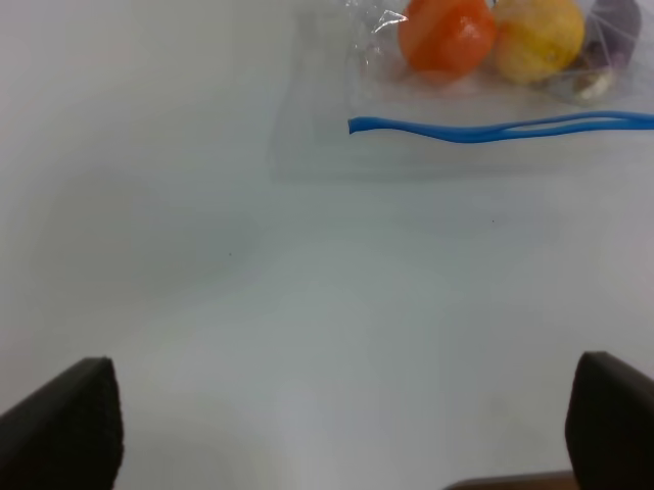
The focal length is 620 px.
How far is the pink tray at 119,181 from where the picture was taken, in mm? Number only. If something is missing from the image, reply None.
None
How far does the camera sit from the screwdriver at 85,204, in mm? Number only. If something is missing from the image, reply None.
None
